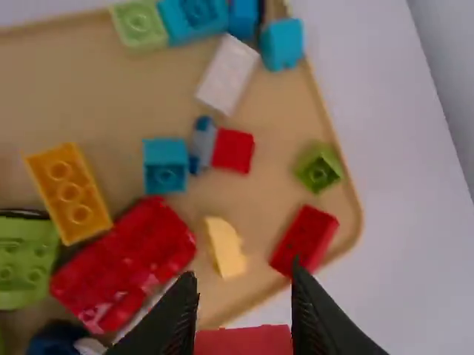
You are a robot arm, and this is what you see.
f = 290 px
The horizontal and vertical correction to target the red block at pixel [243, 342] is 0 centimetres to the left and 1 centimetre down.
